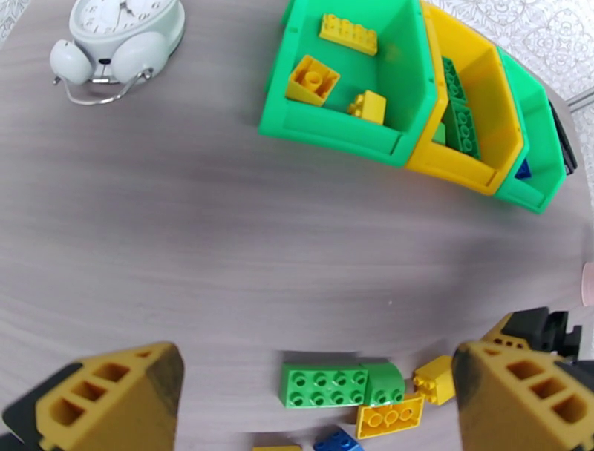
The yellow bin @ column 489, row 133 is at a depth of 286 mm.
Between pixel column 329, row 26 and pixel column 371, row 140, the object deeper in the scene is pixel column 329, row 26.
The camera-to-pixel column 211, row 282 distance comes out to 207 mm.
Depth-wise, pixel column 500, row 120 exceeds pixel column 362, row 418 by 70 mm.
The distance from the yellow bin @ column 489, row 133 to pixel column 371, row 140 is 161 mm.
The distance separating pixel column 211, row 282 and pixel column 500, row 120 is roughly 313 mm.
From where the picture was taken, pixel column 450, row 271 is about 281 mm away.
